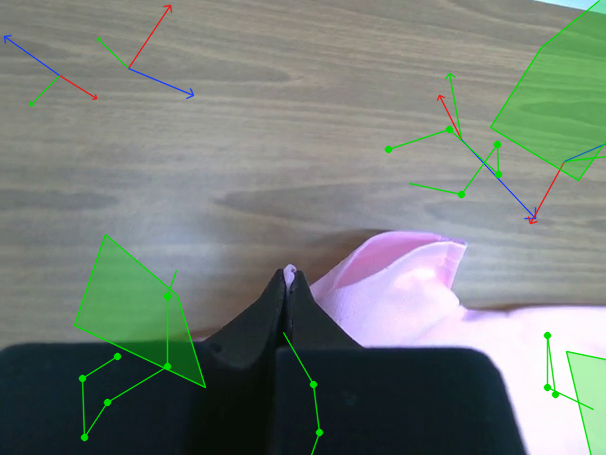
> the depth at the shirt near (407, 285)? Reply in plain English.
Depth: 20.8 centimetres.
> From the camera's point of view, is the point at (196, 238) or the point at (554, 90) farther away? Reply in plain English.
The point at (554, 90) is deeper.
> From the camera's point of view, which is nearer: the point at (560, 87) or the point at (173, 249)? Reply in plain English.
The closer one is the point at (173, 249).
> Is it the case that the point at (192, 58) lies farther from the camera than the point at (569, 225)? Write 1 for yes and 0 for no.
0
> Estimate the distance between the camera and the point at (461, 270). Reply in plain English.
The camera is 22.3 centimetres from the point at (461, 270).
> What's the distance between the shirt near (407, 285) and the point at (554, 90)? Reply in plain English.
16.0 centimetres or so.
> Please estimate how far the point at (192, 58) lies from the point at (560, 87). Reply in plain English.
roughly 22.7 centimetres
